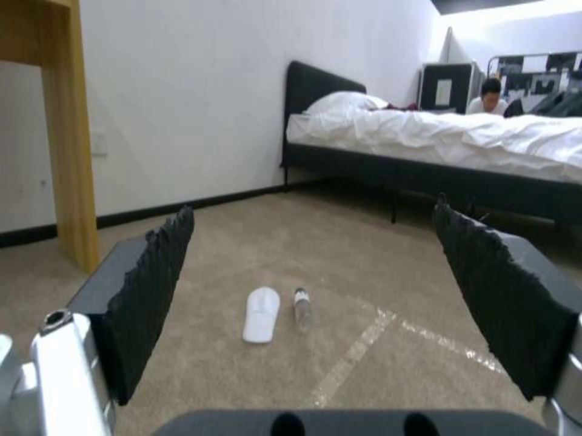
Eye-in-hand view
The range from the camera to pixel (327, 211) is 216.6 centimeters.
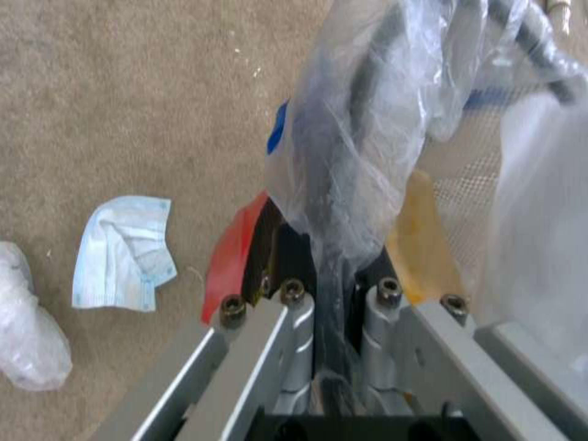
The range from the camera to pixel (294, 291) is 9.1 centimeters.
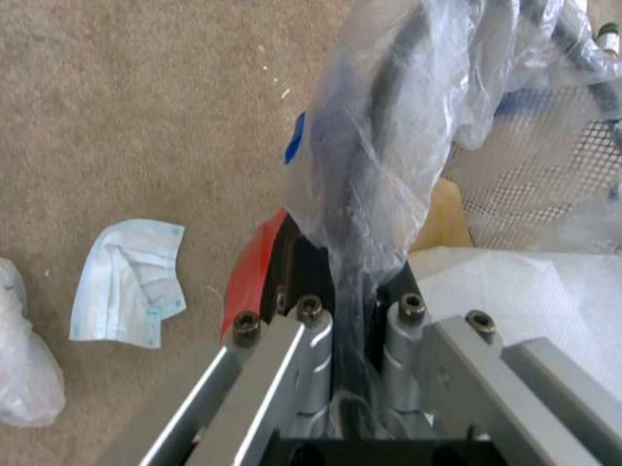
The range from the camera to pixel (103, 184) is 37.2 centimeters.
